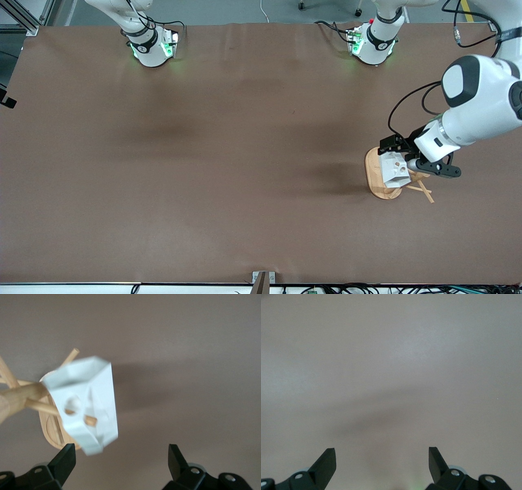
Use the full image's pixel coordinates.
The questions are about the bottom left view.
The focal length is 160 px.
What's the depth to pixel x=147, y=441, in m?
0.49 metres
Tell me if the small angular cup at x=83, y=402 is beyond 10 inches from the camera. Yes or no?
no
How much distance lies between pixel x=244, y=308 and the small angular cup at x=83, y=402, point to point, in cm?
60 centimetres
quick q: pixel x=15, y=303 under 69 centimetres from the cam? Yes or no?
yes
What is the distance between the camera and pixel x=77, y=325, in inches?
16 inches
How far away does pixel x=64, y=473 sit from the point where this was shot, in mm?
128 millimetres
